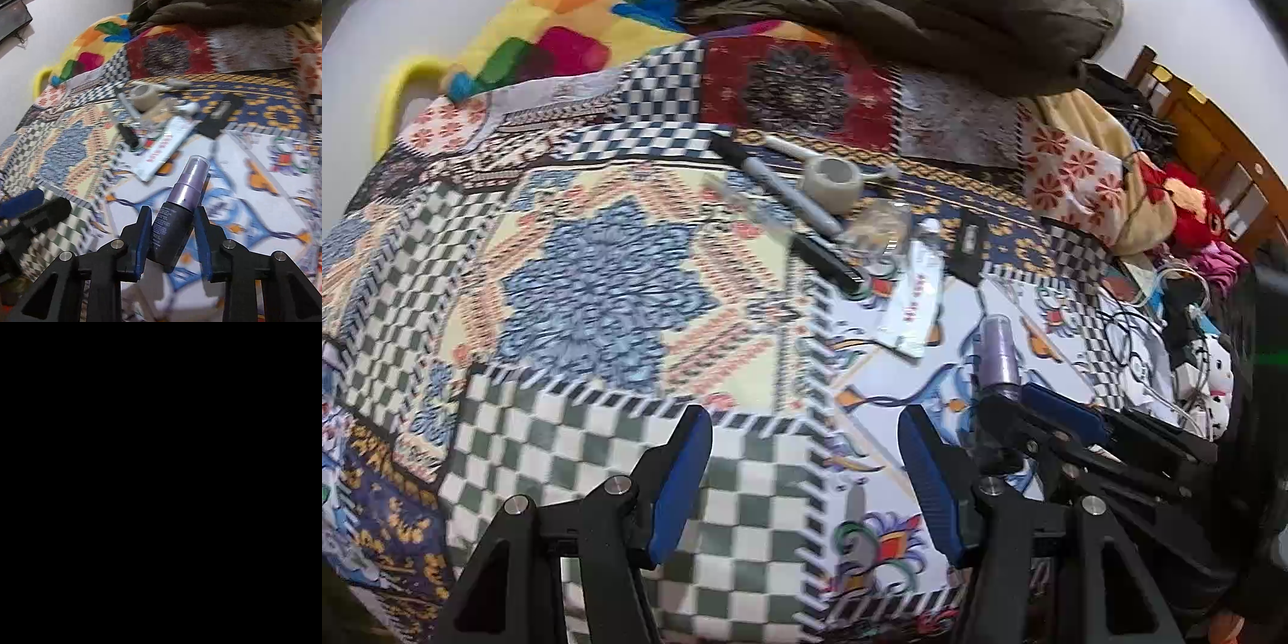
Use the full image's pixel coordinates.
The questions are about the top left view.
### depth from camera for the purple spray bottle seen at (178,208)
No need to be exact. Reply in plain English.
Its depth is about 113 mm.

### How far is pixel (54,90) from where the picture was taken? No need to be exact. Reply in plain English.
I'd estimate 593 mm.

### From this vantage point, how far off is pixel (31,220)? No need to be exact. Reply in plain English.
It's 84 mm away.

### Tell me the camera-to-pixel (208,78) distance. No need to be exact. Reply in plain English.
Somewhere near 226 mm.

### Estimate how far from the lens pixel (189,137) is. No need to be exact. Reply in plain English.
The depth is 175 mm.

